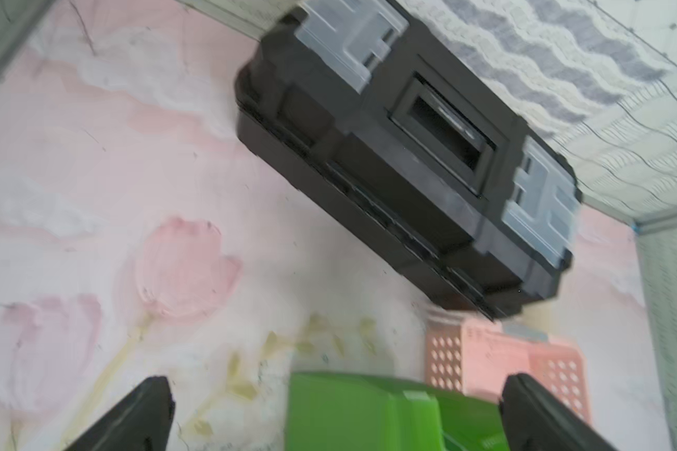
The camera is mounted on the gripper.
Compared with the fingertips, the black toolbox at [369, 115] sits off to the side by 3.2 cm to the right.
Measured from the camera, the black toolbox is 34.6 cm away.
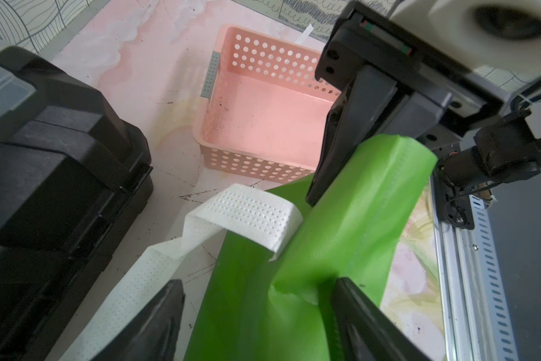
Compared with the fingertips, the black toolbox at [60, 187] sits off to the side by 12.7 cm to the left.
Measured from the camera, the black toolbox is 13.2 cm away.
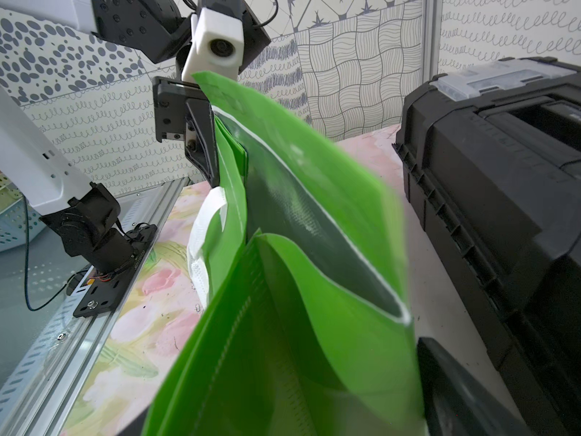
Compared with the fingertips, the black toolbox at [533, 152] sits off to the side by 15.8 cm to the right.
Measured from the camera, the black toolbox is 18.1 cm away.
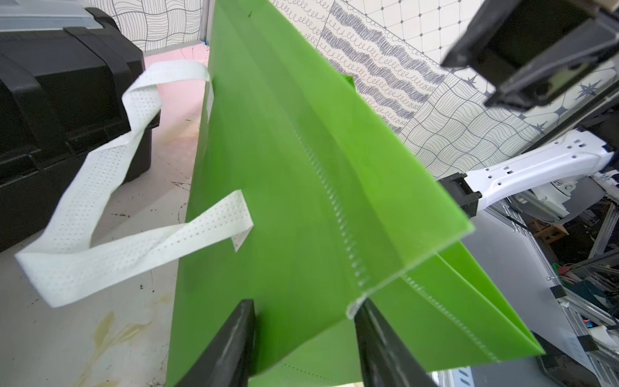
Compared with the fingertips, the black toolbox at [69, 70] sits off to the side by 19.9 cm to the left.
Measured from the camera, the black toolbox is 18.2 cm away.
